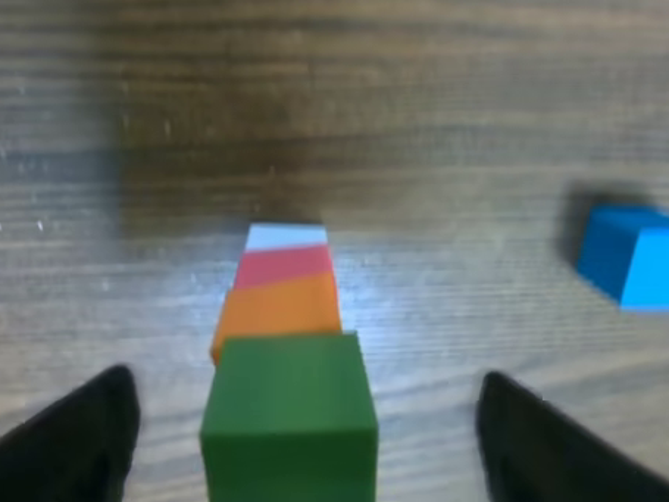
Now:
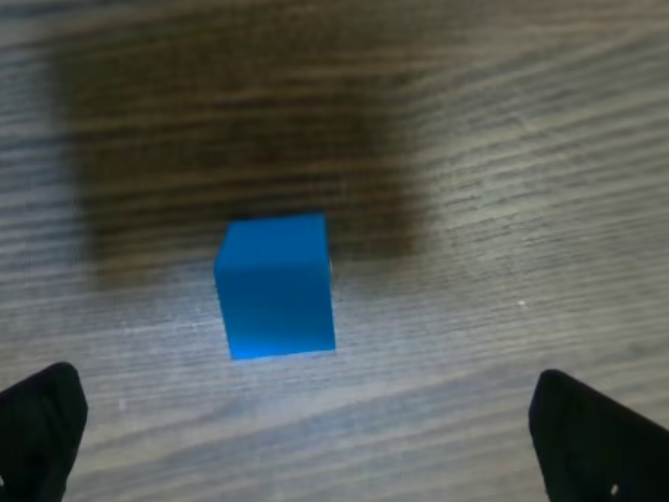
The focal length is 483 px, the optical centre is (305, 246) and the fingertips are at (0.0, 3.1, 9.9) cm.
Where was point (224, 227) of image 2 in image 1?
[592, 205]
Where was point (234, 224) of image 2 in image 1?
[602, 207]
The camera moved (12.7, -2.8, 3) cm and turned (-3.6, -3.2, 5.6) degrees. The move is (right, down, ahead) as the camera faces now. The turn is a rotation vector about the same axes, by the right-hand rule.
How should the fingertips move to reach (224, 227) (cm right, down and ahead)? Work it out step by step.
In image 1: (592, 205)
Lens distortion: small
Corrected for the turn = (592, 205) rotated by (3.6, 3.2, -5.6) degrees = (625, 142)
Shift in x = 625 - 224 = 401 px
Pixels from centre = 625 - 305 = 320 px
Depth = (focal length · move right - pixels from centre · move ahead) / shift = (483 · 12.7 - 320 · 3) / 401 = (6134.1 - 960) / 401 = 5174.1 / 401 = 12.9 cm
Right of the camera = (x - centre x) · depth / focal length = (224 - 305) · 12.9 / 483 = -2.2 cm
Down from the camera = (y - centre y) · depth / focal length = (227 - 246) · 12.9 / 483 = -0.5 cm
From the fingertips = (right, down, depth) - fingertips = (-2.2, -0.5, 12.9) - (0.0, 3.1, 9.9) = (-2.2, -3.6, 3.0) cm
Between the fingers? no
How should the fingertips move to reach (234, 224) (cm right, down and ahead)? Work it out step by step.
In image 1: (602, 207)
Lens distortion: small
Corrected for the turn = (602, 207) rotated by (3.6, 3.2, -5.6) degrees = (636, 143)
Shift in x = 636 - 234 = 402 px
Pixels from centre = 636 - 305 = 331 px
Depth = (focal length · move right - pixels from centre · move ahead) / shift = (483 · 12.7 - 331 · 3) / 402 = (6134.1 - 993) / 402 = 5141.1 / 402 = 12.8 cm
Right of the camera = (x - centre x) · depth / focal length = (234 - 305) · 12.8 / 483 = -1.9 cm
Down from the camera = (y - centre y) · depth / focal length = (224 - 246) · 12.8 / 483 = -0.6 cm
From the fingertips = (right, down, depth) - fingertips = (-1.9, -0.6, 12.8) - (0.0, 3.1, 9.9) = (-1.9, -3.7, 2.9) cm
Between the fingers? no
